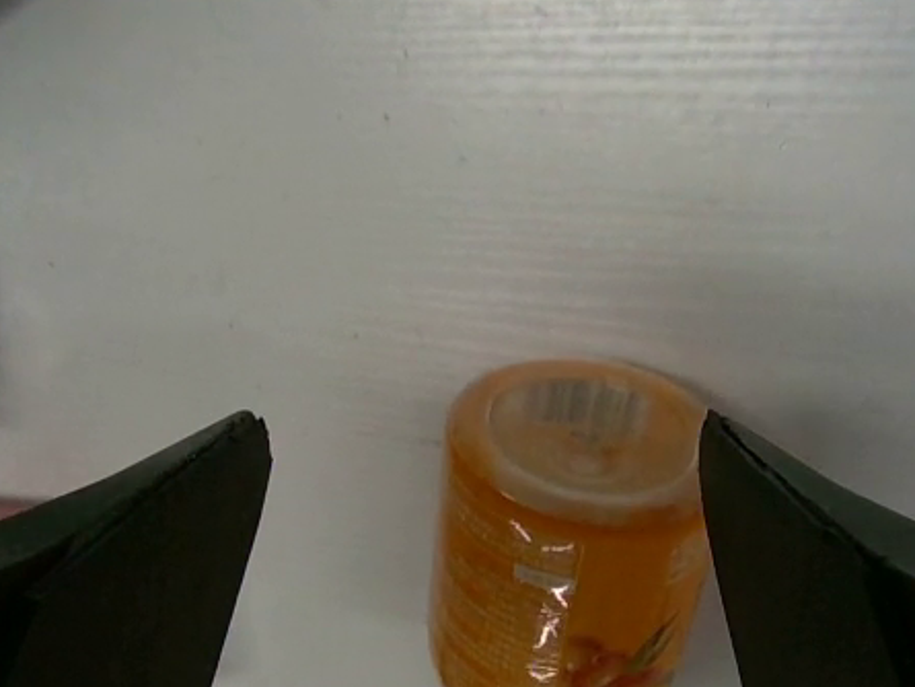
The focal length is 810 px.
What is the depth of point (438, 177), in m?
0.218
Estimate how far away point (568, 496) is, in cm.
16.2
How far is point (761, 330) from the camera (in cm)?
20.7
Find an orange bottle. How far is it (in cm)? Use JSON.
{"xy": [568, 620], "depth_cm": 16.3}
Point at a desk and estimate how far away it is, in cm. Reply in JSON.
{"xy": [722, 126], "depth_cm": 19.9}
